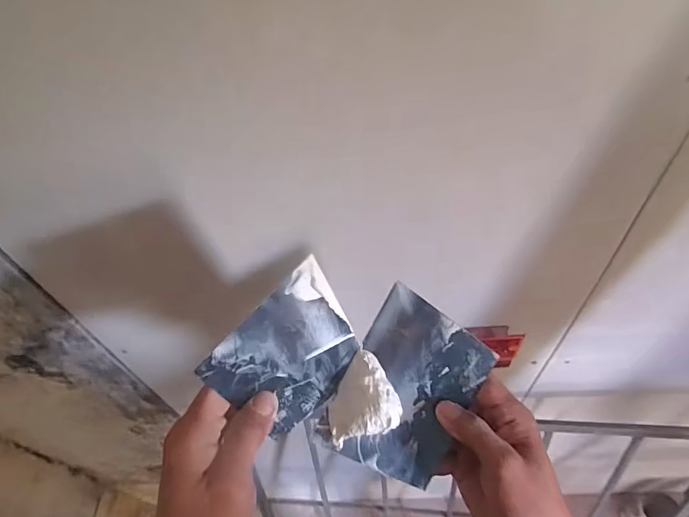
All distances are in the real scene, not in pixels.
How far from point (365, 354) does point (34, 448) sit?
958 millimetres

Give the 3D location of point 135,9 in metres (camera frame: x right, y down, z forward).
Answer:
(-0.216, -0.258, 0.433)

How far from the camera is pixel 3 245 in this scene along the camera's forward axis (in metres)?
0.404

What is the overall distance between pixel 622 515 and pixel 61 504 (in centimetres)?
146.8

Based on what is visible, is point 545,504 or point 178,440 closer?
point 178,440

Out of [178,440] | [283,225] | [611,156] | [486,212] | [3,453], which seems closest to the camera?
[178,440]

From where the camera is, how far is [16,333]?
1.736 feet

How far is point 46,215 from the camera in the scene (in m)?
0.405

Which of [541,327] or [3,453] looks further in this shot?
[3,453]

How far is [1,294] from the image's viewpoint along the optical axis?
455 mm

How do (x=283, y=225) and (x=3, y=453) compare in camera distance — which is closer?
(x=283, y=225)

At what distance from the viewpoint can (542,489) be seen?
292 mm

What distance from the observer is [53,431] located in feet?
3.132

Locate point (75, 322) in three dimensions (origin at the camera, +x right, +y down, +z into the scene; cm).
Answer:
(-32.9, 7.8, 51.2)

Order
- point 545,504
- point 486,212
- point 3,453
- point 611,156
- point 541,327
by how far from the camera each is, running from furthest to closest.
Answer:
point 3,453
point 541,327
point 486,212
point 611,156
point 545,504

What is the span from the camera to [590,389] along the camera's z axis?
698 millimetres

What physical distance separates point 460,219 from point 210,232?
24.3 centimetres

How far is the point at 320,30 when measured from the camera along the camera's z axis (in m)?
0.517

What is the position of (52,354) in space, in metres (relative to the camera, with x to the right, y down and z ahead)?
(-0.390, 0.129, 0.560)

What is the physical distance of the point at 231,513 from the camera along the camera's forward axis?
0.247 metres

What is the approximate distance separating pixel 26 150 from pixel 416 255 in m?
0.385

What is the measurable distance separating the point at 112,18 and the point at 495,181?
16.15 inches

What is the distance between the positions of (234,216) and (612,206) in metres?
0.348
